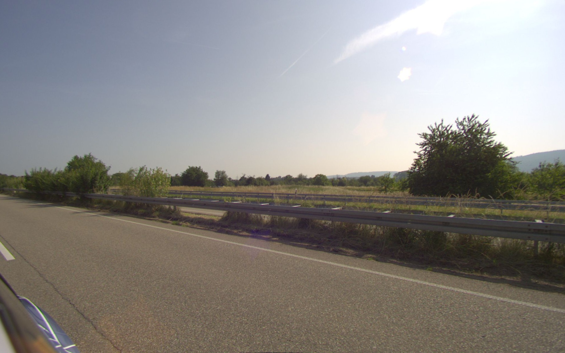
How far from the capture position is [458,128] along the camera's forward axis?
3771 centimetres

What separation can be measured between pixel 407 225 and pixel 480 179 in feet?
116

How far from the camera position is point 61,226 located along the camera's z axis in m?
9.77

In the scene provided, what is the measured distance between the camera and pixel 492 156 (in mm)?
35214

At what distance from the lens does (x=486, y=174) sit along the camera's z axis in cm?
3204

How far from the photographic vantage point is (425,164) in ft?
132

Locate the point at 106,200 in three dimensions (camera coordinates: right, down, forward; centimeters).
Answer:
(-1045, 150, 1789)

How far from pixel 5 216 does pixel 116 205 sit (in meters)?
4.72

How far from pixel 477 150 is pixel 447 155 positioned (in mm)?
3970

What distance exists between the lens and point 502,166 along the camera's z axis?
33452mm

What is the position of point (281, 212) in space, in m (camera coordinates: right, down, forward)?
(0.09, 1.02, 8.27)

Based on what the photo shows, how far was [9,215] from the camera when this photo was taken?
13885mm

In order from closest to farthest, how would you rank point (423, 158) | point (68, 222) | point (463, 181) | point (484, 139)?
1. point (68, 222)
2. point (463, 181)
3. point (484, 139)
4. point (423, 158)

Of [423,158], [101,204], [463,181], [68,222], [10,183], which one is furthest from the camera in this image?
[10,183]

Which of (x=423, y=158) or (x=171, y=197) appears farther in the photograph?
(x=423, y=158)

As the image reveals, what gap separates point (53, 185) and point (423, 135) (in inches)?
1636

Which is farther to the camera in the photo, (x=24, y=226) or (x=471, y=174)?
(x=471, y=174)

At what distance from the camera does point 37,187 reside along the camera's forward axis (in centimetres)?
2827

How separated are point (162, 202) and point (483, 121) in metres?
37.7

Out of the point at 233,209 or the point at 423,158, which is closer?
the point at 233,209

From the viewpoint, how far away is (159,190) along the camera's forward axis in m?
14.3

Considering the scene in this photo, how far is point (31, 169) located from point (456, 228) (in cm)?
4266

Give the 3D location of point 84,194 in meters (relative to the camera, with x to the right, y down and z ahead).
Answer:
(-13.10, 1.24, 19.85)
